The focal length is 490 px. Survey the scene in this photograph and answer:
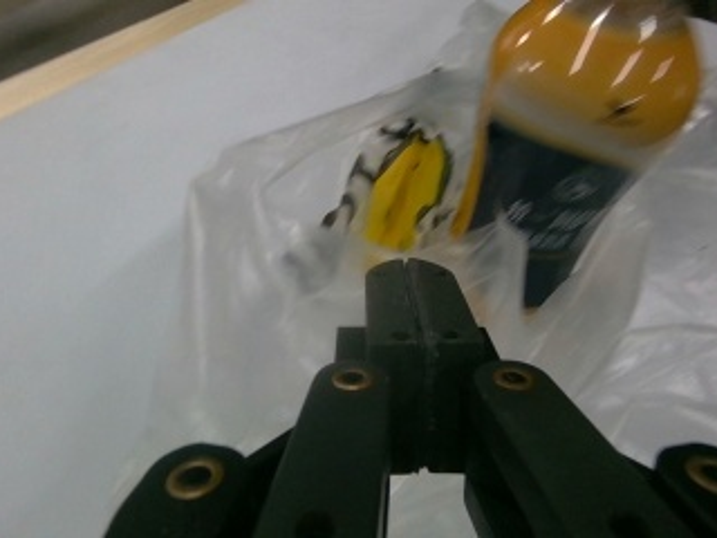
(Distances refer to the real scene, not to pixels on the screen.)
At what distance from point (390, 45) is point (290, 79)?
88 millimetres

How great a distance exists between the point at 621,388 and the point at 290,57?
0.30 meters

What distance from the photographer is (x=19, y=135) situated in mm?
290

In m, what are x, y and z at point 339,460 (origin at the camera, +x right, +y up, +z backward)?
(-0.002, -0.022, -0.056)

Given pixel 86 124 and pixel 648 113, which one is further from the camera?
pixel 86 124

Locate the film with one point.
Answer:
[254,225]

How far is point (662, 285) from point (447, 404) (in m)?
0.22

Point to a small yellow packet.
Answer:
(404, 191)

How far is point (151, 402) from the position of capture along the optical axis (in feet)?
0.66

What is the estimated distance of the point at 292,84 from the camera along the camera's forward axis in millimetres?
333

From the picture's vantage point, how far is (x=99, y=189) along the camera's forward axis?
26.8 centimetres

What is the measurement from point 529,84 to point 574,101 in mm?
12

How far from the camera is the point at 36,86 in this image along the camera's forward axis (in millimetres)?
319

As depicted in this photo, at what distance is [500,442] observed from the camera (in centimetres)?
6.2

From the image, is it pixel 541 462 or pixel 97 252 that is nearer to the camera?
pixel 541 462

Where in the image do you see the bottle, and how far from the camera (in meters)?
(576,101), 0.126 meters

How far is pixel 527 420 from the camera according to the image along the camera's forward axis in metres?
0.06

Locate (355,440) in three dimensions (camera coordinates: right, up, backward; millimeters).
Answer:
(0, -21, -60)

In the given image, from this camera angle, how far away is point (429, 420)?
79mm

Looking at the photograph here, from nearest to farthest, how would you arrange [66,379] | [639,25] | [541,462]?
1. [541,462]
2. [639,25]
3. [66,379]
